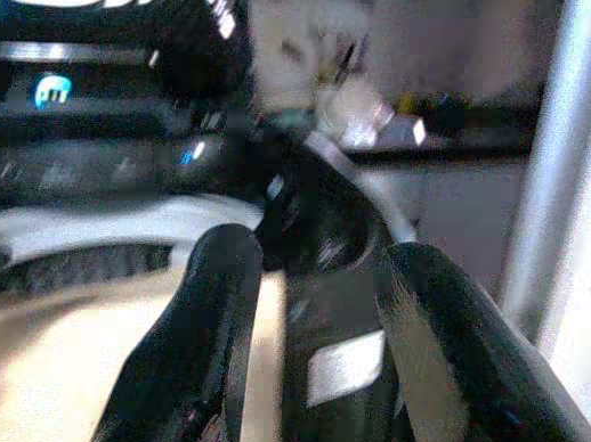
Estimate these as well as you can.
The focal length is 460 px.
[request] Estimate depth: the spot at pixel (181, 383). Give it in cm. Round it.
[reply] From the lens, the spot at pixel (181, 383) is about 6 cm away.
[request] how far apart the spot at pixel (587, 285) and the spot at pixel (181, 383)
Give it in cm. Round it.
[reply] A string stretched from the spot at pixel (587, 285) to the spot at pixel (181, 383) would measure 32 cm.
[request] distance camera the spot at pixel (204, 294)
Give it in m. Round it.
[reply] The spot at pixel (204, 294) lies at roughly 0.07 m from the camera.
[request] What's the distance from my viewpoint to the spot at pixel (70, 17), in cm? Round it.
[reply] The camera is separated from the spot at pixel (70, 17) by 55 cm.
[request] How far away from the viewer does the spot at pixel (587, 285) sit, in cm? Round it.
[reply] Measured from the camera, the spot at pixel (587, 285) is 30 cm away.
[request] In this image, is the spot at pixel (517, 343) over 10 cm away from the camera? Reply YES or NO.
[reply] NO
